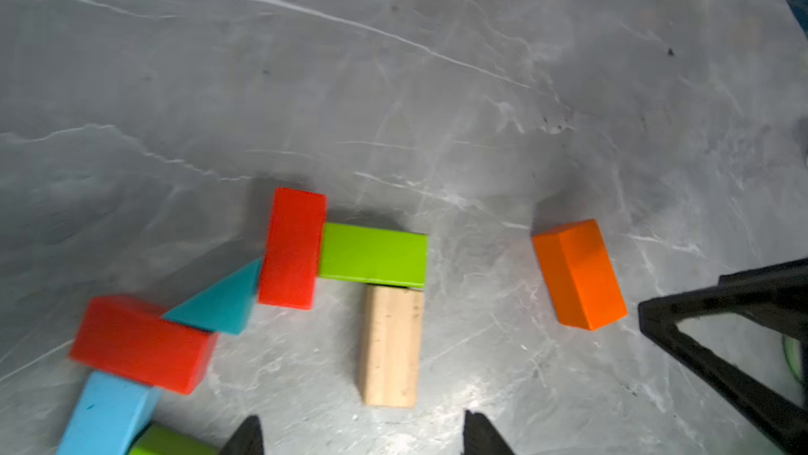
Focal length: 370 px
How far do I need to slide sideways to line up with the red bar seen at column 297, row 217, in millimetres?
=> 42 millimetres left
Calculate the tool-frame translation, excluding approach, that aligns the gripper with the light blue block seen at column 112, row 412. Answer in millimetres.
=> 125 millimetres left, 68 millimetres down
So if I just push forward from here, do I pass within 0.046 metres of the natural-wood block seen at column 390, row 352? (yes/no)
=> no
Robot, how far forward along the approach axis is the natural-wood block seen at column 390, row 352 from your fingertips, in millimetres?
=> 89 millimetres
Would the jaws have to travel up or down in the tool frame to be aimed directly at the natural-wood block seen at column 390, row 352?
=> down
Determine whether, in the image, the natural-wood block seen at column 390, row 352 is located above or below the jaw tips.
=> above
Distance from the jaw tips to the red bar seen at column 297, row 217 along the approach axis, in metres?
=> 0.118 metres
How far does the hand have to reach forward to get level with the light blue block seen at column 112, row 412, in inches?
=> 2.2 inches
